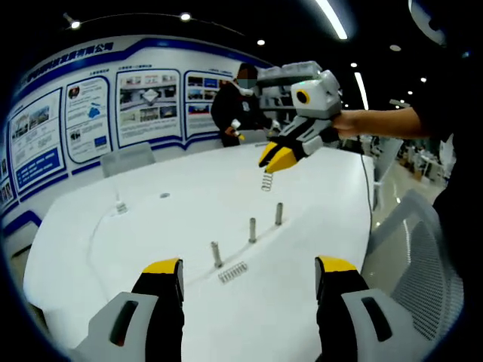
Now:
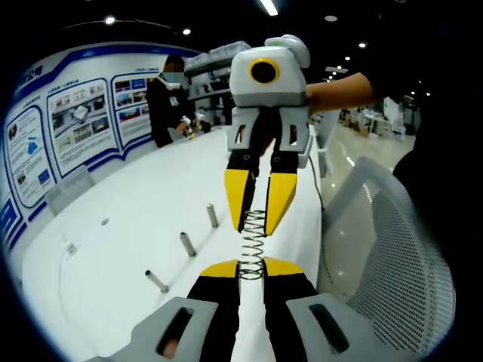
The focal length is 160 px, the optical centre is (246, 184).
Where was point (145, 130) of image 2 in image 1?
[212, 127]
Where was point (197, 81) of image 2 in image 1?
[268, 93]
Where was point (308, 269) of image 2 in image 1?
hidden
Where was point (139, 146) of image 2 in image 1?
[204, 141]
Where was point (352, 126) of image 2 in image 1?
[408, 166]
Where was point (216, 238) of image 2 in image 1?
[276, 234]
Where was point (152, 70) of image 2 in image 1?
[226, 73]
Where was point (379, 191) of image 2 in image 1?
[419, 221]
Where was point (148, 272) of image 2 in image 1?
[212, 244]
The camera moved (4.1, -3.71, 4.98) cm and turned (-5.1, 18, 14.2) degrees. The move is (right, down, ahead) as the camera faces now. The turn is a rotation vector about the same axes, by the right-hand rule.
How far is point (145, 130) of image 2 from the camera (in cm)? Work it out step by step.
In image 1: (212, 127)
Lens distortion: too large to triangulate
Estimated depth ≈ 204.0 cm
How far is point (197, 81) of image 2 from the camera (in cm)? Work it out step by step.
In image 1: (268, 93)
Lens distortion: too large to triangulate
Estimated depth ≈ 273.3 cm
